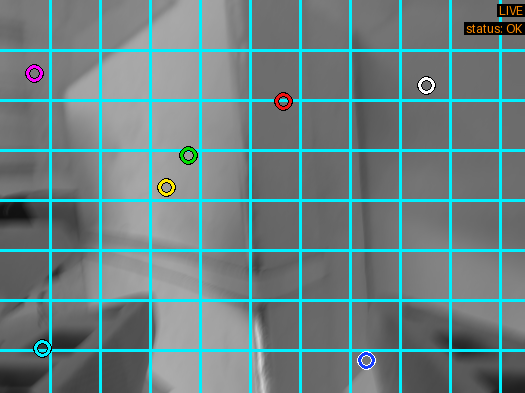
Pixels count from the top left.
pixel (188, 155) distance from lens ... 10.5 cm
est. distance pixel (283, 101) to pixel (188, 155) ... 3.5 cm
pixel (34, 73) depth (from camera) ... 49.1 cm
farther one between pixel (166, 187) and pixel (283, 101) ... pixel (166, 187)
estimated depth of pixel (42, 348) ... 6.8 cm
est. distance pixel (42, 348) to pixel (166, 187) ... 6.1 cm
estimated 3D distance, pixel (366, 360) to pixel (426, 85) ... 11.2 cm
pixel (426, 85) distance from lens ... 11.9 cm
